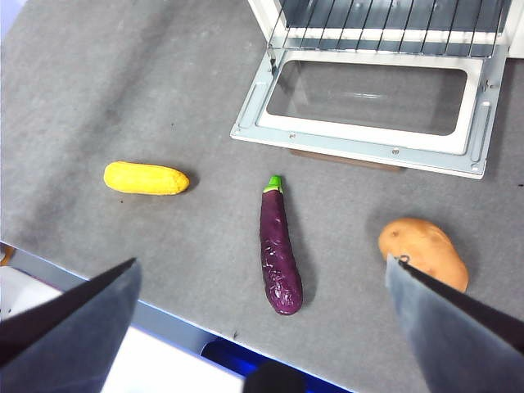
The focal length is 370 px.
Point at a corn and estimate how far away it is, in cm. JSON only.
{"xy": [146, 177], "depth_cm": 49.5}
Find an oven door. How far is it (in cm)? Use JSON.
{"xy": [368, 107], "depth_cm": 47.8}
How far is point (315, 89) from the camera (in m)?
0.513
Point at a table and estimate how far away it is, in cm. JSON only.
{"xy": [164, 98], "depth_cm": 59.4}
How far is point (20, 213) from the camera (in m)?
0.604
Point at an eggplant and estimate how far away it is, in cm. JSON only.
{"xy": [278, 246], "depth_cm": 40.7}
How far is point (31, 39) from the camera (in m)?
0.774
